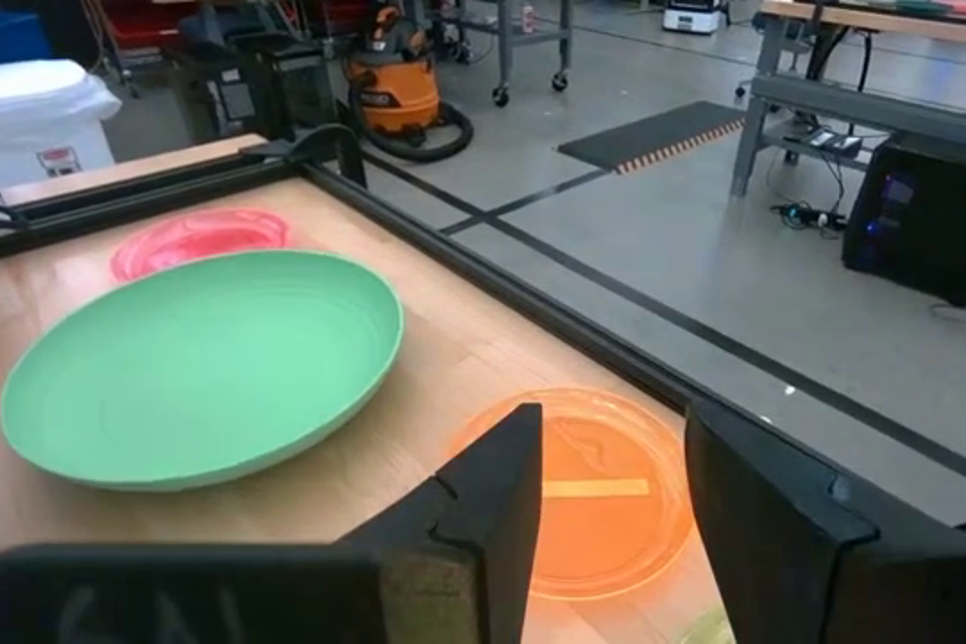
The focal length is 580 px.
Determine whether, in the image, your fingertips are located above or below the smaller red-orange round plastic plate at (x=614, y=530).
Above.

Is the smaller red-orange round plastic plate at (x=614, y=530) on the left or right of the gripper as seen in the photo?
Right.

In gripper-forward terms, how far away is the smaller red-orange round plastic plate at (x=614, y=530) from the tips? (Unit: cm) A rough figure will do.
~18 cm.

